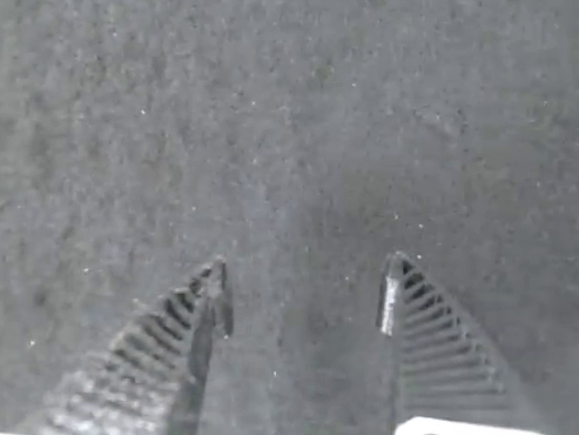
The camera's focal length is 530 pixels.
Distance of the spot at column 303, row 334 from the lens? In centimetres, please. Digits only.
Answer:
14.7
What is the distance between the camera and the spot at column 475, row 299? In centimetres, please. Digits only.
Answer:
14.3
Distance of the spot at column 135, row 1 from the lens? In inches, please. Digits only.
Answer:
5.9
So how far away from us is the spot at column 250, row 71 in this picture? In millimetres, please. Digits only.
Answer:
147
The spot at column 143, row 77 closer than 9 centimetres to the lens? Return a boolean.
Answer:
False
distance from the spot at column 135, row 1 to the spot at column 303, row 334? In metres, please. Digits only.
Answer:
0.105
